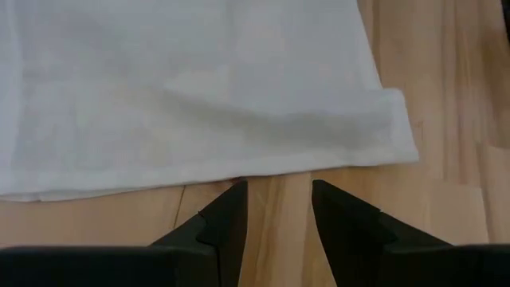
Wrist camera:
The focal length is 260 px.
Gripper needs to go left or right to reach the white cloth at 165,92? Left.
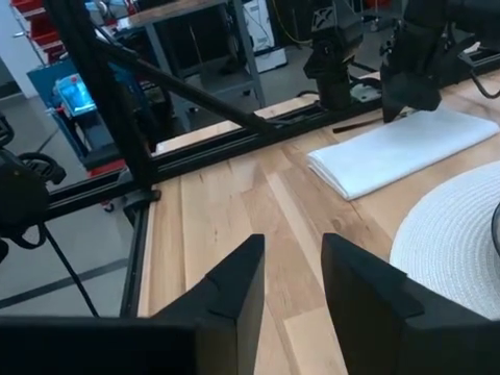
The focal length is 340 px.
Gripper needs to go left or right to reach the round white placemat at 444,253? Right.
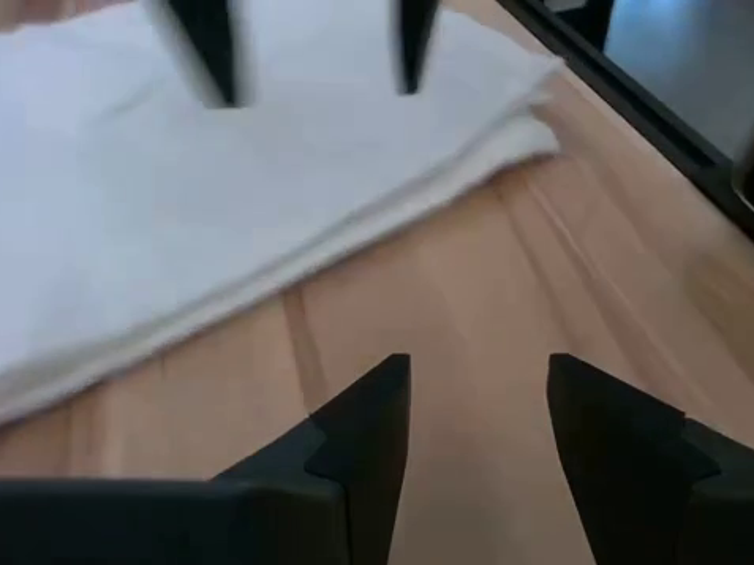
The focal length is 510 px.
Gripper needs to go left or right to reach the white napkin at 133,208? Left.
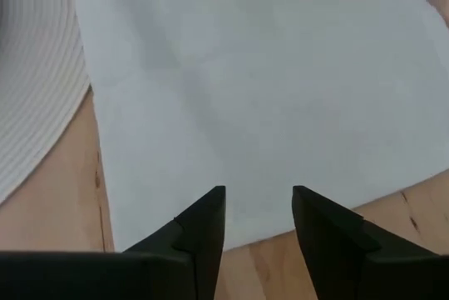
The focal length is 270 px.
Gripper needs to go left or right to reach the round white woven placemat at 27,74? Left.
